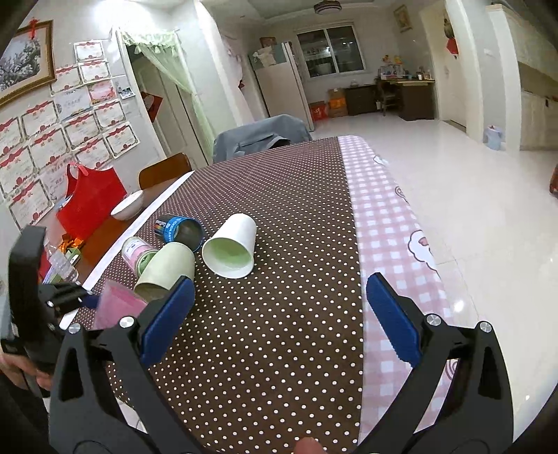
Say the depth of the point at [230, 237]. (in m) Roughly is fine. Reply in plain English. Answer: From where the picture was taken, the point at [230, 237] is about 0.27 m away.
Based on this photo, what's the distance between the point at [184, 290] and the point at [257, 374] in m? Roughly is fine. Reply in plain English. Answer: As the crow flies, the point at [184, 290] to the point at [257, 374] is 0.14 m.
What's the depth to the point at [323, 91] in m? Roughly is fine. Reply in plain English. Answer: The point at [323, 91] sits 4.18 m from the camera.
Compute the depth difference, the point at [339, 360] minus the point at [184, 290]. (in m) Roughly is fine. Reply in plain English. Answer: With the point at [184, 290] set to zero depth, the point at [339, 360] sits at 0.06 m.
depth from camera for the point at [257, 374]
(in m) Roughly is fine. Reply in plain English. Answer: The distance between the camera and the point at [257, 374] comes out to 0.17 m.
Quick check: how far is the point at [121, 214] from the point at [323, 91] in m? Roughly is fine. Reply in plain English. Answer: Going straight from the point at [121, 214] to the point at [323, 91] covers 4.81 m.
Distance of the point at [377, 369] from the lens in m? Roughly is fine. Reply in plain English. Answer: From where the picture was taken, the point at [377, 369] is about 0.14 m away.
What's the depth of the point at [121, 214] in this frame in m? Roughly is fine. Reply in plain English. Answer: The camera sees the point at [121, 214] at a depth of 0.64 m.
